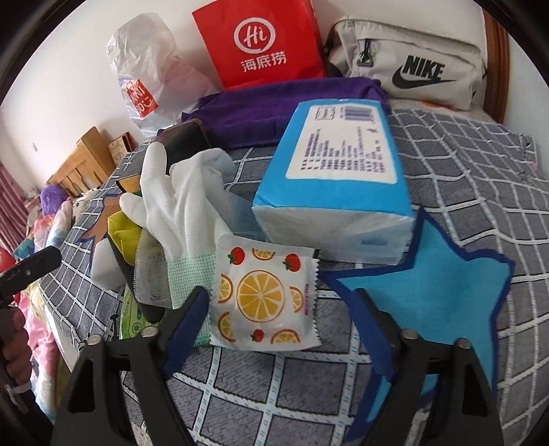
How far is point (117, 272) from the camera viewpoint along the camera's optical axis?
0.495 feet

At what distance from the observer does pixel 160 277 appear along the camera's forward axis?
0.13 meters

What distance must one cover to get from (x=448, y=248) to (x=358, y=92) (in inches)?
11.45

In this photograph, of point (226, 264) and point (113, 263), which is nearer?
point (226, 264)

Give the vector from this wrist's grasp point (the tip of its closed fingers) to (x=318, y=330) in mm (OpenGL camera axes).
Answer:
(22, -21, 15)

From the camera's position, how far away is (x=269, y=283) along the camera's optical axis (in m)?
0.12

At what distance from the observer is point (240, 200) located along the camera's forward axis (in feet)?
0.46

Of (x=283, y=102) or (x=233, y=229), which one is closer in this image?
(x=233, y=229)

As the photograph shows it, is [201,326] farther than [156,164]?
No

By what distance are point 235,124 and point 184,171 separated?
15.7cm

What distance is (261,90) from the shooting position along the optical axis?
1.197 ft

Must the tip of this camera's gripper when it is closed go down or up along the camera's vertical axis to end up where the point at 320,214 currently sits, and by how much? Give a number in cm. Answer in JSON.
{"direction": "up", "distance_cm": 4.6}

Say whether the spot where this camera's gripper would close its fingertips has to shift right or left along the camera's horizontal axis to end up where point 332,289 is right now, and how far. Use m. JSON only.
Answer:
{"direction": "right", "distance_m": 0.033}

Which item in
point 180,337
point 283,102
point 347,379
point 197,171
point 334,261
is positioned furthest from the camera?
point 283,102

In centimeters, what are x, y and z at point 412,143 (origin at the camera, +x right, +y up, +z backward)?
(16.0, 10.7, -20.0)

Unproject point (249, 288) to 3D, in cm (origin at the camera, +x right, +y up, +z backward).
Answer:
(-1.6, -3.0, -11.2)

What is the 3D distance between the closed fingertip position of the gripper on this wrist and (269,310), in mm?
22

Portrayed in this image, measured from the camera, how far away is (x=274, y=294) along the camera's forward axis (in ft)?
0.37

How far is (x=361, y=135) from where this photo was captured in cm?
13.0

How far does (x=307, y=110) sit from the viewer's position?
17.3 cm

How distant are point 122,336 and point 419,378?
0.18 meters

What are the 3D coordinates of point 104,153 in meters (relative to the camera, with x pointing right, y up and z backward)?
(-0.788, 0.362, -0.662)

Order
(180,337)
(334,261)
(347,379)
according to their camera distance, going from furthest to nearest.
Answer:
(334,261)
(347,379)
(180,337)

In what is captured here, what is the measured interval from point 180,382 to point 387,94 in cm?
49.9

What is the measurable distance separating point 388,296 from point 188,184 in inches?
5.54

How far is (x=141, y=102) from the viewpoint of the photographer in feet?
1.10

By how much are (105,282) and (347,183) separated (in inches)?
8.92
